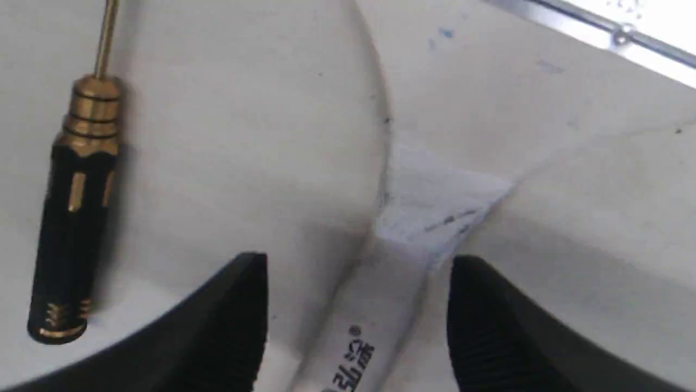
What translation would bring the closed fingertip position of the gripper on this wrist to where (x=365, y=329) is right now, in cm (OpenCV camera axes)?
(0.3, 1.9, 3.0)

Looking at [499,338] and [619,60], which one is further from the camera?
[619,60]

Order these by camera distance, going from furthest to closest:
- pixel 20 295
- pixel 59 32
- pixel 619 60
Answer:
pixel 20 295, pixel 59 32, pixel 619 60

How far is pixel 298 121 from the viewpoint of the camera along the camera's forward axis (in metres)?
0.14

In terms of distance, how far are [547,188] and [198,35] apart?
0.11 metres

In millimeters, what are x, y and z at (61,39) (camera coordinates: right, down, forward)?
(-86, -44, 147)

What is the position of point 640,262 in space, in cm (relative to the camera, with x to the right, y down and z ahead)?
(7.9, 2.1, 13.2)

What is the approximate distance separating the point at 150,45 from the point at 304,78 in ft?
0.15

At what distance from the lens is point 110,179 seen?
0.478 ft

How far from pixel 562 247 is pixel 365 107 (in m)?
0.07

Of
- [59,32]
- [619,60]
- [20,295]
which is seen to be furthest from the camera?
[20,295]

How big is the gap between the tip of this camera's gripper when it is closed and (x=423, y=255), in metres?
0.03

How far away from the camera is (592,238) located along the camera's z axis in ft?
0.43

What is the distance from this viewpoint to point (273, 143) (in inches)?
5.67

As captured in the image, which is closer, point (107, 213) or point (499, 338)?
point (499, 338)

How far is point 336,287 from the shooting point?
152 mm

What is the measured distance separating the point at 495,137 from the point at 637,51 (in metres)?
0.04

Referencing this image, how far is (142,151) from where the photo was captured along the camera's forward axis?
15.2 cm

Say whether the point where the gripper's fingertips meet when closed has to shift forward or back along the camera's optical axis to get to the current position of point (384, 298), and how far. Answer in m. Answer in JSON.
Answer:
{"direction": "forward", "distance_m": 0.027}

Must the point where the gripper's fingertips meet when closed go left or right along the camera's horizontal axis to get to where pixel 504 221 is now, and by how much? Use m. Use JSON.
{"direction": "right", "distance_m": 0.041}

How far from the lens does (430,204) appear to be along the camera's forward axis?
13.8cm

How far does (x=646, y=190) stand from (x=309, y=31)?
0.10m

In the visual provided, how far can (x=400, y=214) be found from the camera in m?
0.14

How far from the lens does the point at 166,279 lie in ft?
0.54

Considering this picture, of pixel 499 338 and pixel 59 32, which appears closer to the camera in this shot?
pixel 499 338

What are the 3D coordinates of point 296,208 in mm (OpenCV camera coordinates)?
(-16, 7, 148)

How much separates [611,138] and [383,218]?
63mm
